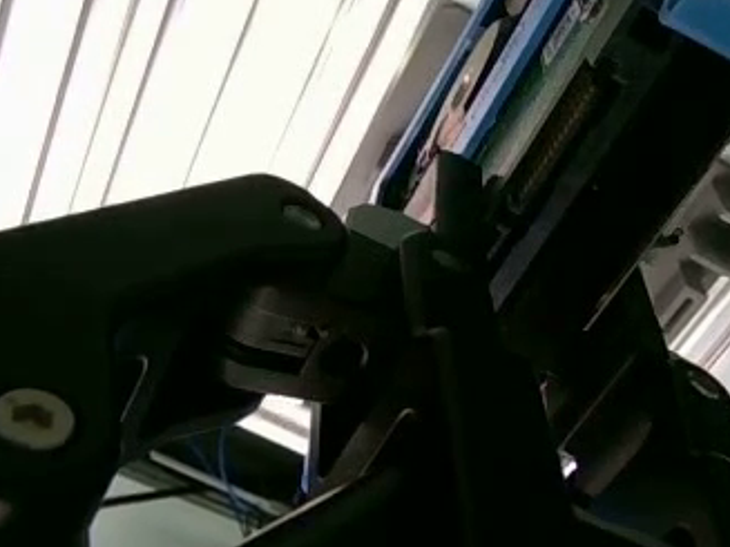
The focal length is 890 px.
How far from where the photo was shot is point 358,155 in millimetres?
485

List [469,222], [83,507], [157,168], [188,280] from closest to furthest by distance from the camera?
[83,507] < [188,280] < [469,222] < [157,168]

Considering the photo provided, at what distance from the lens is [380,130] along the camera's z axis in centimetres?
47.5

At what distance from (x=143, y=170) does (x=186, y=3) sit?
0.329 ft

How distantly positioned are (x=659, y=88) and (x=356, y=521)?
0.073m

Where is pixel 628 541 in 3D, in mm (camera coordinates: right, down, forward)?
(26, 26, 84)

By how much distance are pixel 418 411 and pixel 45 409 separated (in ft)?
0.119

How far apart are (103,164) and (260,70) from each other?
11.1cm

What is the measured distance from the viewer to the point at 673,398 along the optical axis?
112mm

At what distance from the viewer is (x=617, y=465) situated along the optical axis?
0.116m

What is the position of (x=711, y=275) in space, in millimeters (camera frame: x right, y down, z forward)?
(190, 1, 470)

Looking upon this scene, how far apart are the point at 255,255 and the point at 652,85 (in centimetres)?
5.8

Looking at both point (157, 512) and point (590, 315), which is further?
point (157, 512)

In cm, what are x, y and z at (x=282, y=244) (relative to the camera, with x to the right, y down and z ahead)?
(-0.9, -0.3, 10.5)

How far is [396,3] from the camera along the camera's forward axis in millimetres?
447

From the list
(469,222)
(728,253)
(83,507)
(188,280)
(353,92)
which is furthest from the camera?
(353,92)

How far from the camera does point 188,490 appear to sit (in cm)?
153.1

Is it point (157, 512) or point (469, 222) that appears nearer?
point (469, 222)

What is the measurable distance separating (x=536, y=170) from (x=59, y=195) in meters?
0.453

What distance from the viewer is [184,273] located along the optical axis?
0.095m

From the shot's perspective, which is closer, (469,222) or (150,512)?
(469,222)

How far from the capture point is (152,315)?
0.093 metres

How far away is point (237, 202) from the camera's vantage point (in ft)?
0.357
